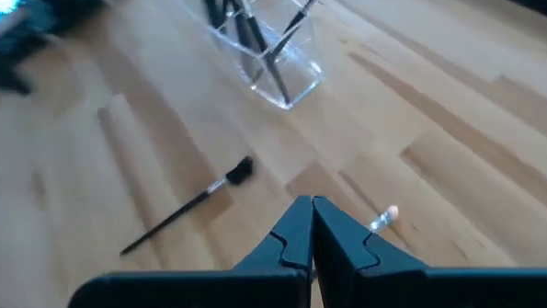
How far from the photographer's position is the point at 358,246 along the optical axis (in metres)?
0.07

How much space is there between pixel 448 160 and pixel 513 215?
0.06 meters

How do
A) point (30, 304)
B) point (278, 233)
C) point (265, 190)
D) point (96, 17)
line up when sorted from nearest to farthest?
point (278, 233)
point (265, 190)
point (30, 304)
point (96, 17)

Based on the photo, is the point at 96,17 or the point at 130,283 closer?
the point at 130,283

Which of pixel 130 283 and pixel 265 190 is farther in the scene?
pixel 265 190

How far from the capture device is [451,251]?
0.20 metres

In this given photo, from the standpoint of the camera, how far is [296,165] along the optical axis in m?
0.27

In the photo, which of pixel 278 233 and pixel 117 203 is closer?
pixel 278 233

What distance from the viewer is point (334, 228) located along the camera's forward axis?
77 millimetres

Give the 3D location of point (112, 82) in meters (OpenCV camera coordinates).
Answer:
(-0.213, -0.095, 0.404)

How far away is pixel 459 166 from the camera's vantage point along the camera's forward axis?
0.23 meters

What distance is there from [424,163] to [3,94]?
0.59 meters

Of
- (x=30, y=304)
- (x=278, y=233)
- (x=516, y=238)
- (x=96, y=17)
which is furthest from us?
(x=96, y=17)

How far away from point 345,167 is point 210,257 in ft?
0.46

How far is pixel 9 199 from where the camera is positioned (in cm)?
37.1

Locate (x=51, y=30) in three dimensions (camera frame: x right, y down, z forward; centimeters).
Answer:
(-35.3, -19.6, 48.9)

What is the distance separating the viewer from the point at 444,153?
233 mm

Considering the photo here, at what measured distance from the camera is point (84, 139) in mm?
375

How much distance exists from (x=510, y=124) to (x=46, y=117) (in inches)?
20.97

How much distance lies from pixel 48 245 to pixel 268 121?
26.8cm

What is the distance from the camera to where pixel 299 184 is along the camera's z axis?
0.26m

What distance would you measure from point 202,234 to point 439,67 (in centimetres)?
26.3

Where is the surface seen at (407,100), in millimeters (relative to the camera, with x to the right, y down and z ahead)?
(120, -48, 261)
